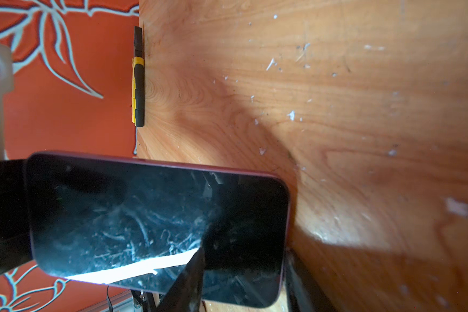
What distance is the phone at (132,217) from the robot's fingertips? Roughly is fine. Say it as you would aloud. seven centimetres
